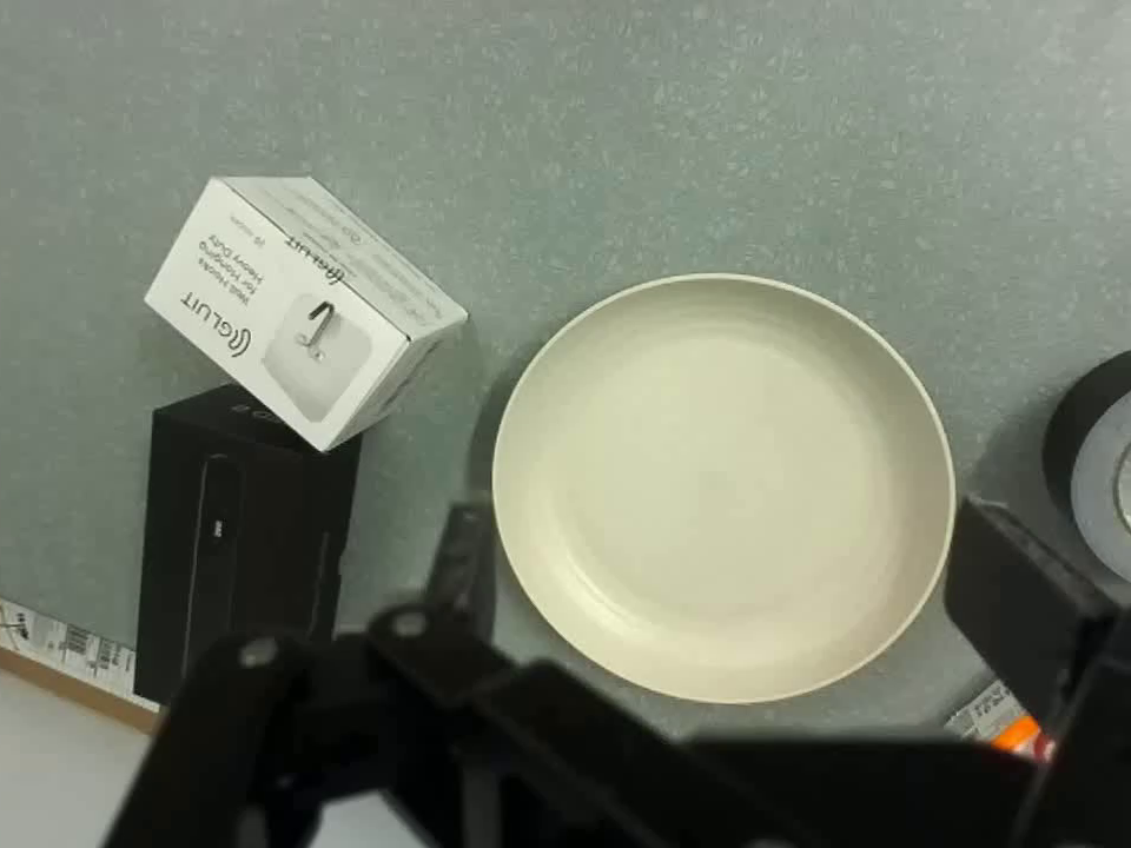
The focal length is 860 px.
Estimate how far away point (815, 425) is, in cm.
48.6
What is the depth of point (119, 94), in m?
0.543
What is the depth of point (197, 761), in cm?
9.0
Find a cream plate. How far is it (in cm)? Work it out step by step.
Location: (725, 389)
Opposite edges: (494, 488), (954, 488)
Apparent size = 954 − 494 = 460 px
Actual size ≈ 25.3 cm
Depth = focal length × actual size ÷ apparent size = 860 × 25.3 ÷ 460 = 47.3 cm
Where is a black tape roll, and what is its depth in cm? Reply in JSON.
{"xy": [1103, 505], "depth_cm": 41.5}
